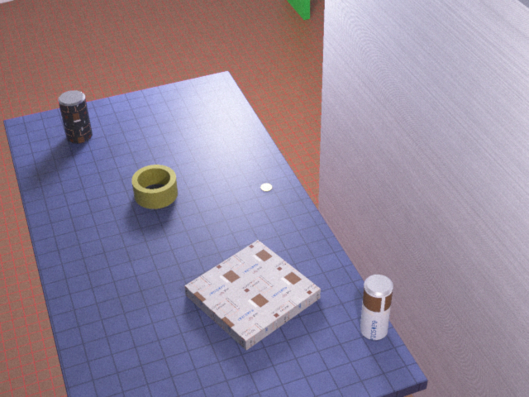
Query: How far does the can at (376, 307) lie from the point of view of this shot? Tell me briefly.
Result: 1.50 metres.
Query: Work out which of pixel (16, 365) and the box at (252, 294) is closer to the camera. Tell me briefly.
Result: Closer: the box at (252, 294)
Query: Quick sanity check: pixel (176, 104) more than 1 metre out from the camera? Return a boolean.
Result: True
